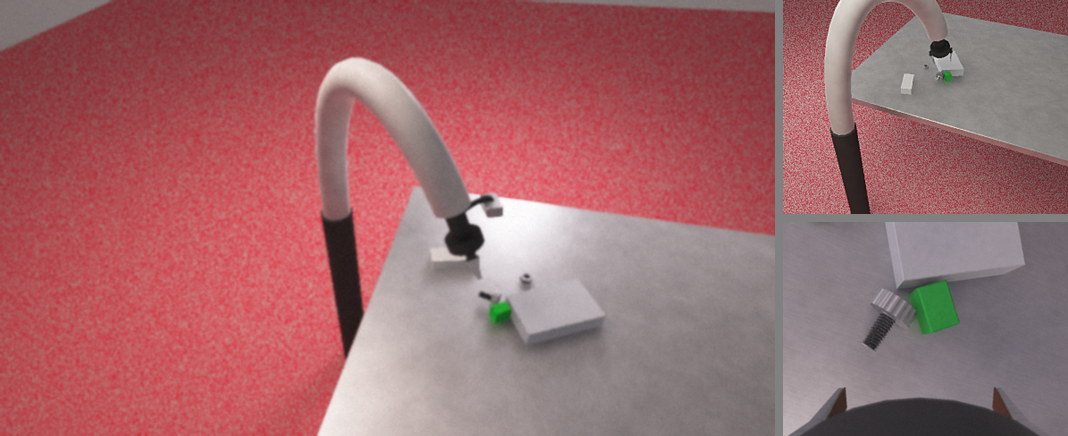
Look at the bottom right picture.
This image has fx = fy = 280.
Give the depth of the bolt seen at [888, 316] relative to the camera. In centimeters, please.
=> 22.9 cm
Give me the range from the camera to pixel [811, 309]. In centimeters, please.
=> 23.8 cm
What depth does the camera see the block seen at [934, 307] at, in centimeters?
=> 22.9 cm
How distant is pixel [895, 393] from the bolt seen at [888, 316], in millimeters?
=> 71 mm
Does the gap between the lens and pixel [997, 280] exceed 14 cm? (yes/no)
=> yes
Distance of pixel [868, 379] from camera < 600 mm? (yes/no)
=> yes
